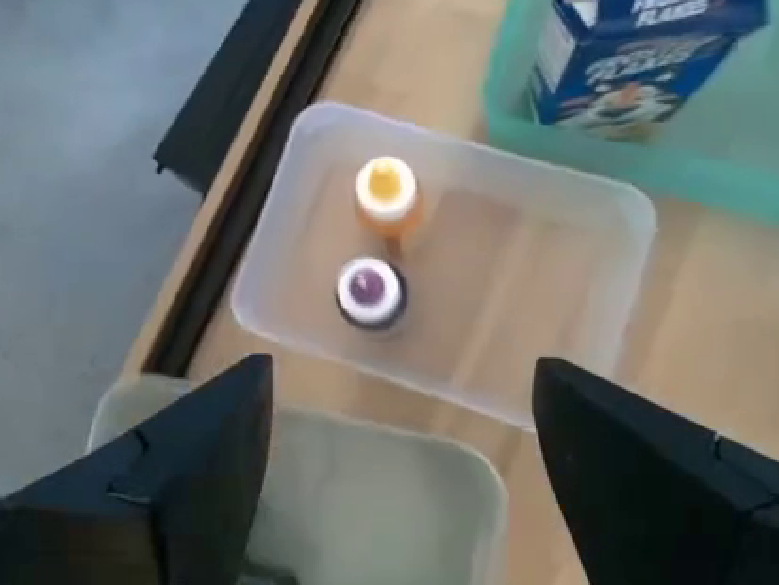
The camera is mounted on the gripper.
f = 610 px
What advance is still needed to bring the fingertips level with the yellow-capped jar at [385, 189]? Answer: around 16.9 cm
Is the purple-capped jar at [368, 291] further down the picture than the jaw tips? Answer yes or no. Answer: no
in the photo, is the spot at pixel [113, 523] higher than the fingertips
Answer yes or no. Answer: no
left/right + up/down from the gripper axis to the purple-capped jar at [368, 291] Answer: 0.1 cm left, then 4.1 cm down
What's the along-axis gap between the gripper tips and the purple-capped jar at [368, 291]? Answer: around 15.0 cm
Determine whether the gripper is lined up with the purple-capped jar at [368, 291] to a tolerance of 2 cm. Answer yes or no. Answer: no
